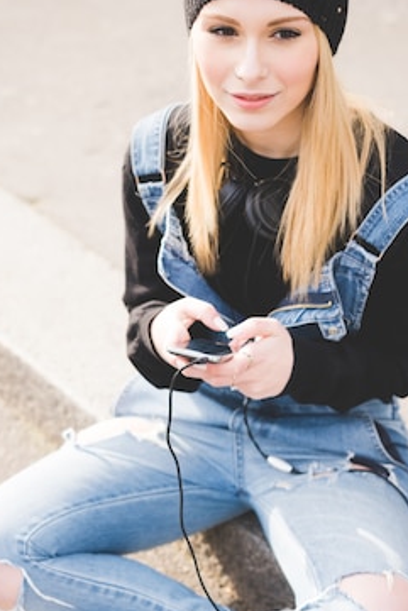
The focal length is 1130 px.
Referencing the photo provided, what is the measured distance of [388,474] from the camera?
2320 millimetres

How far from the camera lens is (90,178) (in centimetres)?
403

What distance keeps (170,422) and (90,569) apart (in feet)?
1.14

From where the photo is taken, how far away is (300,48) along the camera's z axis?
2.17m

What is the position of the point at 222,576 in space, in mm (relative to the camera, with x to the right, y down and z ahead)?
(44, 642, 2654)

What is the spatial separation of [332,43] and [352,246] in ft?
1.31

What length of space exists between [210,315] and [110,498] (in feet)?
1.55

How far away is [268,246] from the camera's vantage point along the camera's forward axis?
2.34m

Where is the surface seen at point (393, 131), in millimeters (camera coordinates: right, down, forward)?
(387, -355, 2328)

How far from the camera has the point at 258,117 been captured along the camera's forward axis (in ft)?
7.27

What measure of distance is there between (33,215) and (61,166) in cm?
38

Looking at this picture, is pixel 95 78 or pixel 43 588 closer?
pixel 43 588

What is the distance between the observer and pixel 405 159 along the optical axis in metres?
2.27

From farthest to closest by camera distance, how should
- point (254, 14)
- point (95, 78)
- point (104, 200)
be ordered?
1. point (95, 78)
2. point (104, 200)
3. point (254, 14)

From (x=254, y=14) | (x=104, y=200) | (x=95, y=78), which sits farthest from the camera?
(x=95, y=78)

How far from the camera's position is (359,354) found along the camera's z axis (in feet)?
7.48

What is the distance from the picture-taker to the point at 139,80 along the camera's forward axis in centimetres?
463

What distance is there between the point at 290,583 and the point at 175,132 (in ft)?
3.21

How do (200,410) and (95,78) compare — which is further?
(95,78)

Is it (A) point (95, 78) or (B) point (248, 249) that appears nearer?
(B) point (248, 249)

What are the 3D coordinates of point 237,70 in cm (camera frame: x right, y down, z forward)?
(6, -44, 217)

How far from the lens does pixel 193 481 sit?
7.88ft

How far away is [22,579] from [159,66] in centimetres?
286
